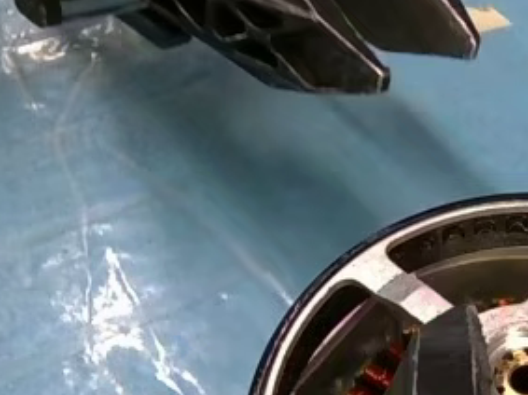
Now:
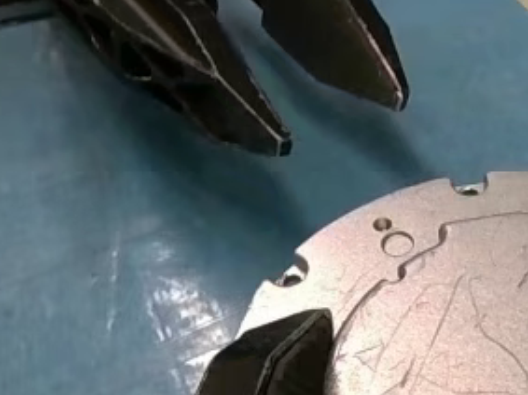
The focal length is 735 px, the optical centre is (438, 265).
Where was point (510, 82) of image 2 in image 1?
[427, 86]
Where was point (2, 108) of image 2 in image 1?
out of view
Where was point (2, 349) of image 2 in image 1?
out of view
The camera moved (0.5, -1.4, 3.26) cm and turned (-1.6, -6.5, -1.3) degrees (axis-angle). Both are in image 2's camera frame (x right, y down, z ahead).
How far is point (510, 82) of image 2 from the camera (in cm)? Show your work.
Same point in image 1: (427, 86)
Lens distortion: small
With the camera's turn undone = (427, 86) rotated by (1.6, 6.5, 1.3) degrees = (515, 64)
Parallax in y = 64 − 82 = -18 px
Pixels from centre = 64 − 265 = -201 px
Depth = (focal length × move down − pixels from centre × move ahead) ÷ parallax = (735 × (-1.4) − (-201) × 3.26) ÷ (-18) = (-1029 − (-655.26)) ÷ (-18) = -373.74 ÷ (-18) = 20.8 cm
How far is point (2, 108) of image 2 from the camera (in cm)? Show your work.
Same point in image 1: out of view, so can't triangulate
Depth by eye ≈ 21.7 cm
